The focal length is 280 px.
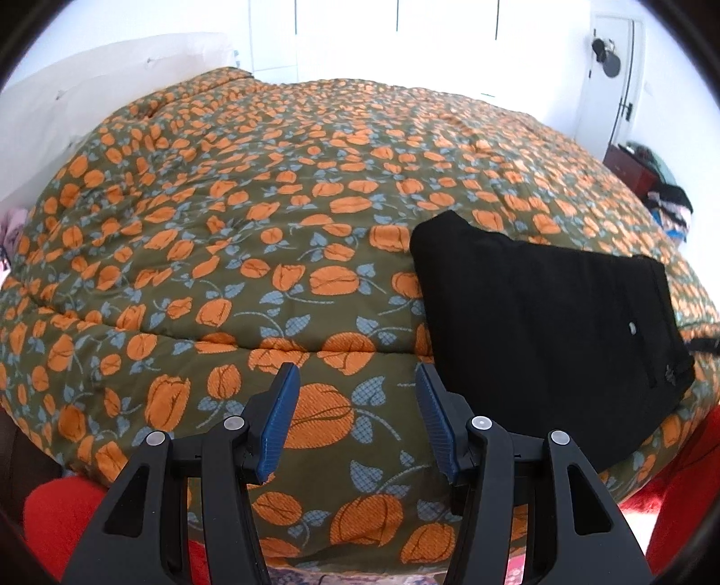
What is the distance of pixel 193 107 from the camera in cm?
64.7

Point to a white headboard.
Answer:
(90, 90)

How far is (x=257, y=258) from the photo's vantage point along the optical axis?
278 mm

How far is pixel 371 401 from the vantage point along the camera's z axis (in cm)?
17.8

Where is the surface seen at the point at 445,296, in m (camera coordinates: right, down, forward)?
(0.075, -0.001, 0.224)

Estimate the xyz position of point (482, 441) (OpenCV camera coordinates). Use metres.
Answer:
(0.037, 0.042, 0.067)

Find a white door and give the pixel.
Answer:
(617, 81)

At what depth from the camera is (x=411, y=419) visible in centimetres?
16.9

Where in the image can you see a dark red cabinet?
(630, 169)

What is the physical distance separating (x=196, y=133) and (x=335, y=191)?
0.56 m

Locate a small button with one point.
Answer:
[632,327]

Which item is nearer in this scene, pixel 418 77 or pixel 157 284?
pixel 157 284

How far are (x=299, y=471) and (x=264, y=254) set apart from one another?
21.3cm

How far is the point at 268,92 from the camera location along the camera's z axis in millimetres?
1019

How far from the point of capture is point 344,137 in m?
0.55

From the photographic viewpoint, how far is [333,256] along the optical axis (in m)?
0.28

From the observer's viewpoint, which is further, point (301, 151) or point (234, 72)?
point (234, 72)

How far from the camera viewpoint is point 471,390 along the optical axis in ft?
0.56

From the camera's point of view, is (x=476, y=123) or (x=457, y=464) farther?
(x=476, y=123)

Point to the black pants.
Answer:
(540, 324)

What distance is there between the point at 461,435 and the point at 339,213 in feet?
1.01

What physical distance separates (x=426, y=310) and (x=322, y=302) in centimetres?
9.0
